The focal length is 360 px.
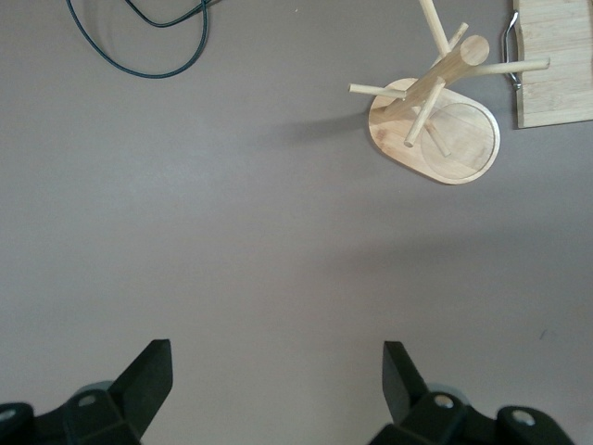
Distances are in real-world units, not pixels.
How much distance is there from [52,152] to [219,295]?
14.46 inches

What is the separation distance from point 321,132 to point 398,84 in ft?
0.464

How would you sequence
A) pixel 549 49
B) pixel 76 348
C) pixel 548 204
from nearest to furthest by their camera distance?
pixel 549 49
pixel 548 204
pixel 76 348

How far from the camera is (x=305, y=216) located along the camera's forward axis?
23.81 inches

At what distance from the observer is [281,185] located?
59.9cm

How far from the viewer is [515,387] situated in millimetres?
639

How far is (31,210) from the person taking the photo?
60.7 cm

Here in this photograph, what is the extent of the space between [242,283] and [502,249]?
17.67 inches

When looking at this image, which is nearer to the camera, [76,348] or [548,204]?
[548,204]

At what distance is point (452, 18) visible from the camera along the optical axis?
0.564 m

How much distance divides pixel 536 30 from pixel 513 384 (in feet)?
1.943

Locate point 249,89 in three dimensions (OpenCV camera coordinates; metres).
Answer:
(-0.081, -0.222, 0.581)

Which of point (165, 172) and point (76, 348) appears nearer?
point (165, 172)

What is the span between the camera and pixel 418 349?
63.2 cm

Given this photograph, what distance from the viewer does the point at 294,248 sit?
0.612 metres

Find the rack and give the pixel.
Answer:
(436,120)

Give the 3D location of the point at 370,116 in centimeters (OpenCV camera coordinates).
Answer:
(11.3, -17.6, 57.4)

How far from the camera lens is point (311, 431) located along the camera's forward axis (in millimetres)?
654
